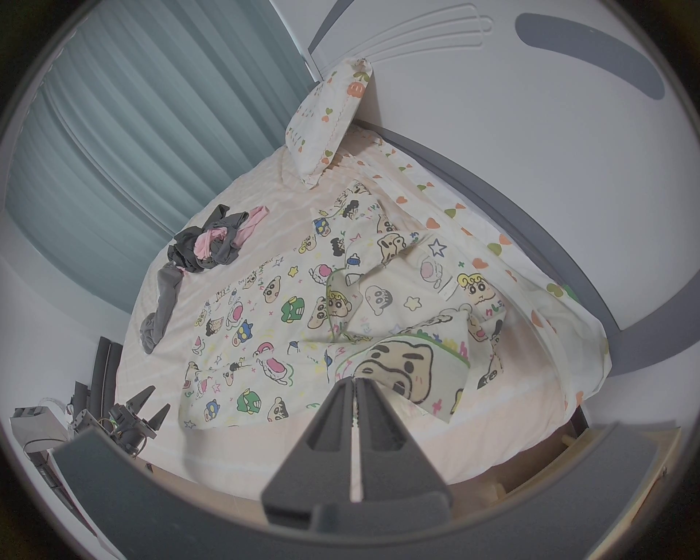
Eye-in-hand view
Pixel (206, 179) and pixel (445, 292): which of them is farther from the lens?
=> pixel (206, 179)
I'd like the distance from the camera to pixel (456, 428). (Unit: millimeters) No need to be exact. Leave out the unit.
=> 158
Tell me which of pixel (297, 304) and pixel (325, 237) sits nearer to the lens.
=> pixel (297, 304)
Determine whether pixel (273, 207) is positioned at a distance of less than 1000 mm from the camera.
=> yes
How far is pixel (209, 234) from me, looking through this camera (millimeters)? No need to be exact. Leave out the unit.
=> 489
